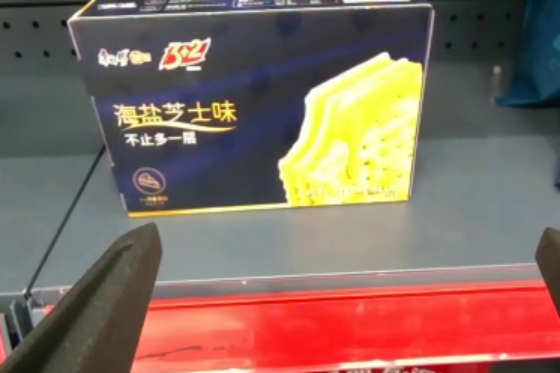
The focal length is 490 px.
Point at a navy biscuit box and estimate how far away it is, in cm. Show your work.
Position in the image: (254, 89)
Edges: (97, 108), (421, 94)
Span in the image = √((421 - 97)² + (108 - 94)²) = 324 px
Actual span ≈ 16.7 cm
Distance = focal length × actual span / span in the image = 490 × 16.7 / 324 = 25.3 cm
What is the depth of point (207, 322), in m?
0.24
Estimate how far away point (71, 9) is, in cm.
43.5
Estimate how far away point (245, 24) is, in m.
0.24
